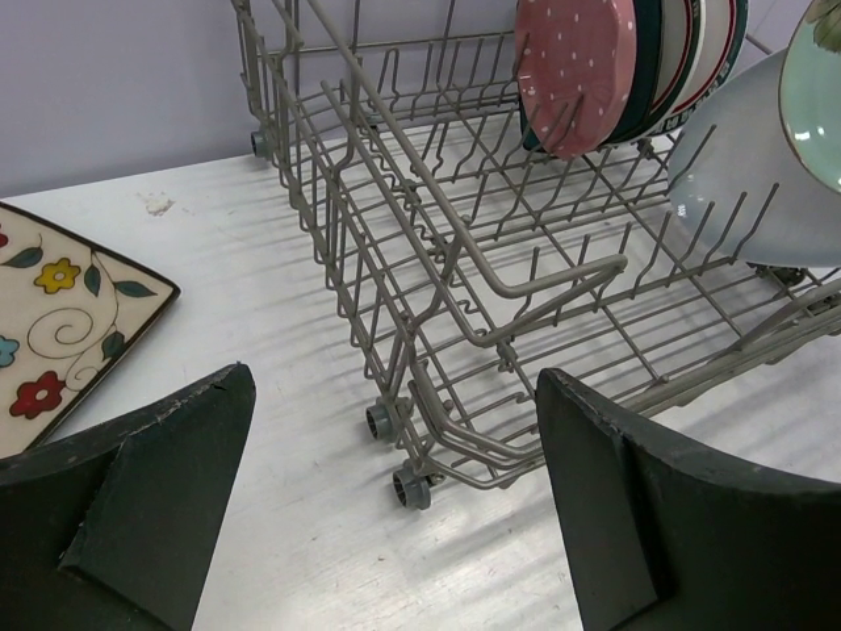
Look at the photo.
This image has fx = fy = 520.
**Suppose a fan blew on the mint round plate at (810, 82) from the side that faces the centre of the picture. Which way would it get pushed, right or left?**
right

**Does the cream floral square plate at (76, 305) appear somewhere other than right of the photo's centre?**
yes

